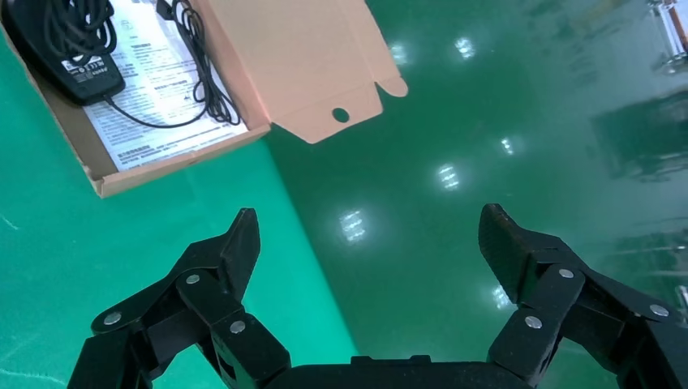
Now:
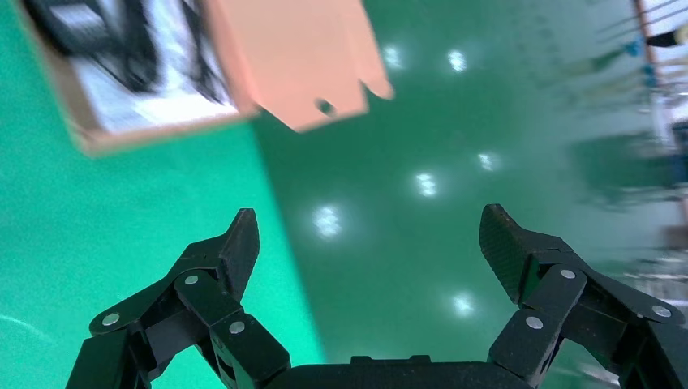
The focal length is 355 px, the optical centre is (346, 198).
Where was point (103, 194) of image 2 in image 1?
[123, 233]
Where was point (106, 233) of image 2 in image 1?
[131, 273]
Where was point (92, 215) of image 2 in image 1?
[114, 256]
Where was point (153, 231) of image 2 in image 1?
hidden
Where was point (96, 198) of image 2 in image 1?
[117, 238]
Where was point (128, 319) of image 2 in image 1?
on the gripper
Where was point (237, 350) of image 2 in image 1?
on the gripper
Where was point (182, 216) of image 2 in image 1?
hidden
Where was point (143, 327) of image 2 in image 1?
on the gripper
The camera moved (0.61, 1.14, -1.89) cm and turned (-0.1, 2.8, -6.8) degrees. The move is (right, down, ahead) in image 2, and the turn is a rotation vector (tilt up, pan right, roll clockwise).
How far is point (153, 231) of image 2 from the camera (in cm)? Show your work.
In image 1: hidden, so can't triangulate
Depth ≈ 36.9 cm
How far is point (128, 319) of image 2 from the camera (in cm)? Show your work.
In image 1: it moves with the camera, so can't triangulate
Depth ≈ 8.6 cm
